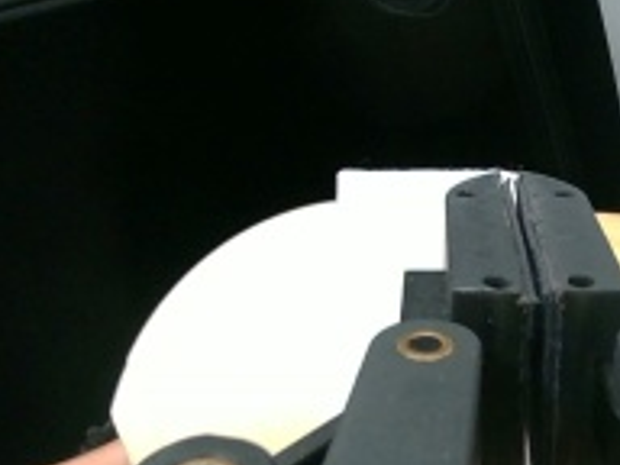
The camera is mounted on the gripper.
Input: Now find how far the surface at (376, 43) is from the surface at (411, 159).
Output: 0.27 m
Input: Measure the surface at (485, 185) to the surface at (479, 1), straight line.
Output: 1.59 m
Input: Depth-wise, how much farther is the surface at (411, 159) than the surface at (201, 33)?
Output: 0.23 m
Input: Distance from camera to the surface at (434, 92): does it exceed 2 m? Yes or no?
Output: no
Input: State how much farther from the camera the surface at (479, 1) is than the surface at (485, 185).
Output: 1.46 m
